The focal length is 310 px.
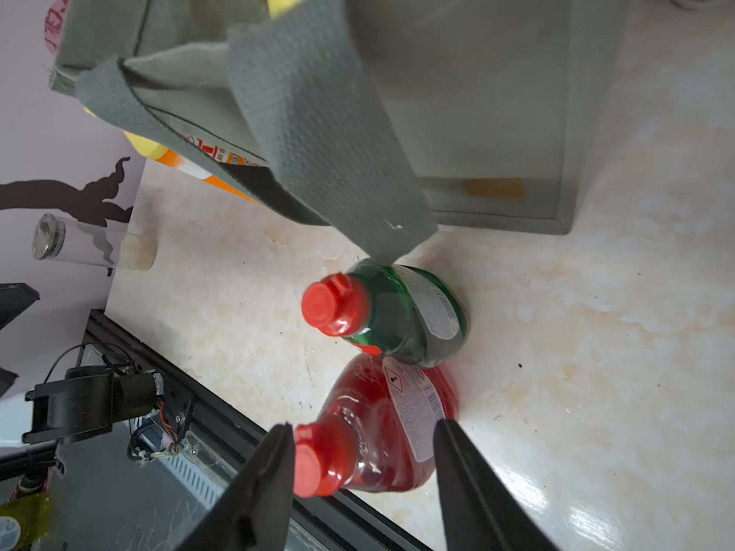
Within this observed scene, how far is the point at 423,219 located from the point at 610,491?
0.881ft

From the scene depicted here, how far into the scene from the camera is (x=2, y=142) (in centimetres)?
52.2

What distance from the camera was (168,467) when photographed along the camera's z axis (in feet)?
1.62

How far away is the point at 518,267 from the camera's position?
11.78 inches

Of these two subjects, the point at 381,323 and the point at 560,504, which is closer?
the point at 381,323

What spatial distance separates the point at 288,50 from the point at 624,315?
308mm

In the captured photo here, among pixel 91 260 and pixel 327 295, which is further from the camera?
pixel 91 260

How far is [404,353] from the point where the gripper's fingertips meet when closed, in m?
0.10

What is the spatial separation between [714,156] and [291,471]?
359 millimetres

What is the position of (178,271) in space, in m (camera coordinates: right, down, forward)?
(-0.340, -0.007, 0.552)

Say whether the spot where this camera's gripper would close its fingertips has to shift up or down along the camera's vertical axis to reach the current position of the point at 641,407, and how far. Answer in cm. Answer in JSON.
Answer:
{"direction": "down", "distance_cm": 4.9}

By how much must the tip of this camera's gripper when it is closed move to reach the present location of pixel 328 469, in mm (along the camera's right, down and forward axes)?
(-17, 34, 45)

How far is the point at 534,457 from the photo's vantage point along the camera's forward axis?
0.28 metres

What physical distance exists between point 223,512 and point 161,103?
15.5cm

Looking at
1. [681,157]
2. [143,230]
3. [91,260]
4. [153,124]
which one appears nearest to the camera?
[153,124]

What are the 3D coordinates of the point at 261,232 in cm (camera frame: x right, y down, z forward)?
(-16.3, -6.3, 46.8)

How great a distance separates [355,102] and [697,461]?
331 millimetres

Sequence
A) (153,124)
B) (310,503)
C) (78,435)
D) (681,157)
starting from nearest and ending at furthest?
(153,124), (681,157), (310,503), (78,435)

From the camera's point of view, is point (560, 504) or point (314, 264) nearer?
point (560, 504)

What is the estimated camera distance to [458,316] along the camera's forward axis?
0.944ft

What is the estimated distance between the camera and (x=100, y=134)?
0.63 meters

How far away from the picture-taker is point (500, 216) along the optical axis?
30.9 cm

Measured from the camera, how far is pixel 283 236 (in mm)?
446

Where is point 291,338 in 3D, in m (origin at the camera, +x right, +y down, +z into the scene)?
(-0.102, 0.078, 0.416)

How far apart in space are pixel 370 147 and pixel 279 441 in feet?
0.28

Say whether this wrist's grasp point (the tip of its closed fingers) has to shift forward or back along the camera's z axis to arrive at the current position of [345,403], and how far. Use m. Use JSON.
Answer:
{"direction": "forward", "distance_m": 0.079}

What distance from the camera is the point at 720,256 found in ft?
0.78
